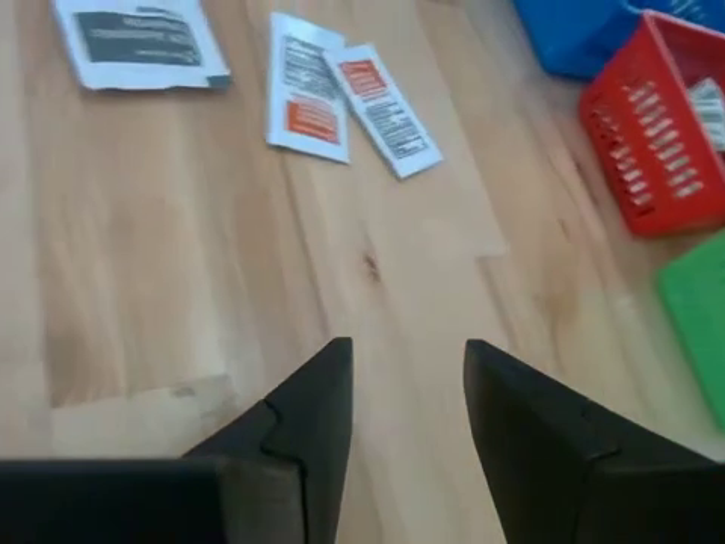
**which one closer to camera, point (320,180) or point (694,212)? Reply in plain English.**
The closer one is point (320,180).

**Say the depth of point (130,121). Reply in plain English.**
Roughly 15.6 cm.

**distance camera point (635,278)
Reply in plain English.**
Maybe 25.6 cm.

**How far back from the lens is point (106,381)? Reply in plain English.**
Its depth is about 12.5 cm.

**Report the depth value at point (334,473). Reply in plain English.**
Somewhere near 8.0 cm.

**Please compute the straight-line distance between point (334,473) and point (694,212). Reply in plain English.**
approx 23.5 cm

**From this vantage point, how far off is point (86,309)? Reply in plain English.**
It's 12.9 cm away.

